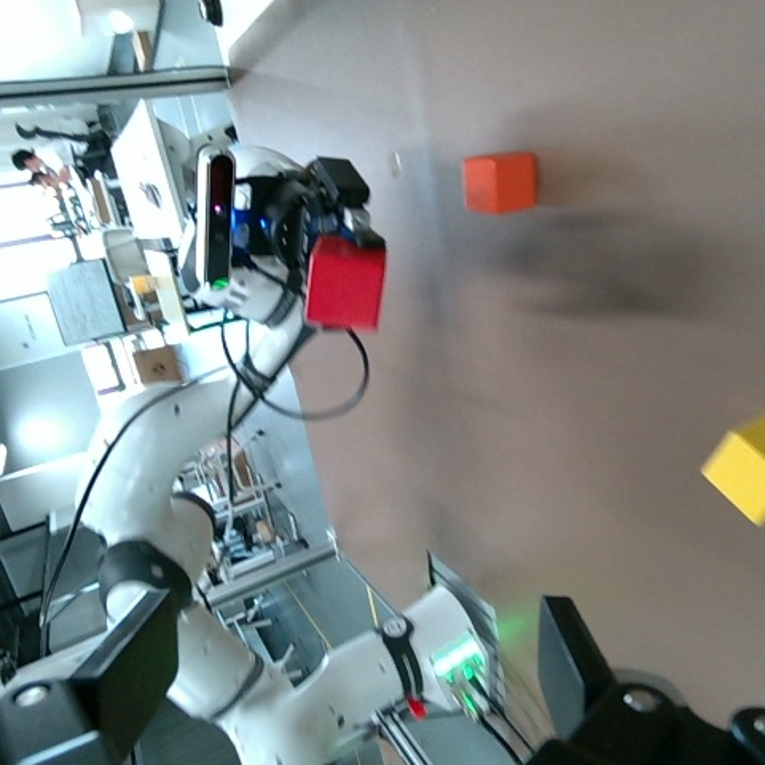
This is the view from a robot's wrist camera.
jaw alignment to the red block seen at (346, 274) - Left 3 centimeters, then up 11 centimeters.
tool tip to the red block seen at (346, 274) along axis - 33 centimeters.
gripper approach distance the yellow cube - 23 centimeters.
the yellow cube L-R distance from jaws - Right 25 centimeters.
